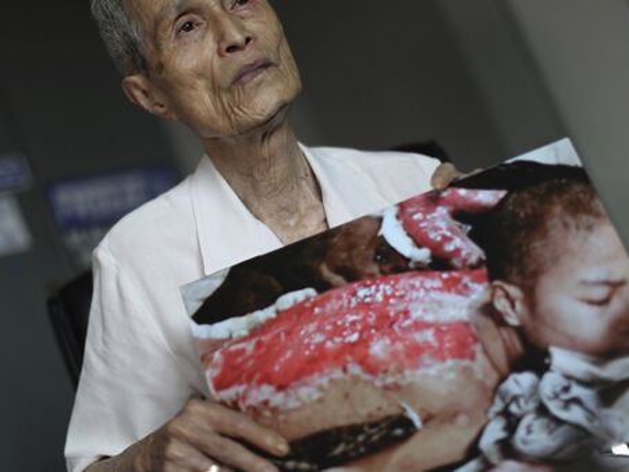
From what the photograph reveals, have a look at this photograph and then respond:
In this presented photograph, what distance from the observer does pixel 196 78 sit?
1.33m

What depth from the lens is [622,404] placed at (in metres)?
1.05

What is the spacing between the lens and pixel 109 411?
4.40ft

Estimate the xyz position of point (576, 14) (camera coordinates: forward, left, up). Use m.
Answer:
(4.08, -0.99, 0.84)

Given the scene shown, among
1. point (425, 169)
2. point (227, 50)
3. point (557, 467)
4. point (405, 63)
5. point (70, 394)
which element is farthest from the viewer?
point (405, 63)

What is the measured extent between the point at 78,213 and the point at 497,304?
306cm

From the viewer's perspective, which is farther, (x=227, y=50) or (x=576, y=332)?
(x=227, y=50)

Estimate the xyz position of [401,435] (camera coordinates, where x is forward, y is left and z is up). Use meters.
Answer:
(1.03, -0.08, -0.19)

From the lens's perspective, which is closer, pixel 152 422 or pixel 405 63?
pixel 152 422

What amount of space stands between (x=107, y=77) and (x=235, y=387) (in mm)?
3311

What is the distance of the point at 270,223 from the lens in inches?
55.4

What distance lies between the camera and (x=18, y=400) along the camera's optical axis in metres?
3.56

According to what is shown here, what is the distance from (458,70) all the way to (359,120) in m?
0.64

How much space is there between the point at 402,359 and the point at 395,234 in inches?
5.2

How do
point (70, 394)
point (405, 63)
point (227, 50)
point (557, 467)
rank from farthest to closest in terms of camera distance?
1. point (405, 63)
2. point (70, 394)
3. point (227, 50)
4. point (557, 467)

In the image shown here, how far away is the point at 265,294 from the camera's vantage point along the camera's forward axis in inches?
42.7

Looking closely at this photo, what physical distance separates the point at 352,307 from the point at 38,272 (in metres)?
2.85

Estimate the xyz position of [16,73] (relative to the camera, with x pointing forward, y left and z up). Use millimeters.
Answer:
(3949, 1100, 600)

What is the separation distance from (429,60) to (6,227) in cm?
201

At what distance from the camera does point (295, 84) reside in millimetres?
1318

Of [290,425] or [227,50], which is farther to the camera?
[227,50]

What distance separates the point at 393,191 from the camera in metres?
1.50

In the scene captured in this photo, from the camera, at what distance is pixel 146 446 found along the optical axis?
3.96 ft
